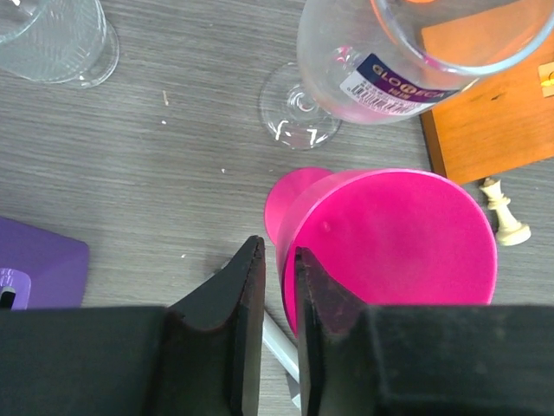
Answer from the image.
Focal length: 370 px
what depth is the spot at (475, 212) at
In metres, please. 0.145 m
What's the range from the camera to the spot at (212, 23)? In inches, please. 10.8 in
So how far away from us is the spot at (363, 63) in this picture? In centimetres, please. 9.3 cm
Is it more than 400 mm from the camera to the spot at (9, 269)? No
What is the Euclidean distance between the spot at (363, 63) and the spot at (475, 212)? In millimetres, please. 86 mm
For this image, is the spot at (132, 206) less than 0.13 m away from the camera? No
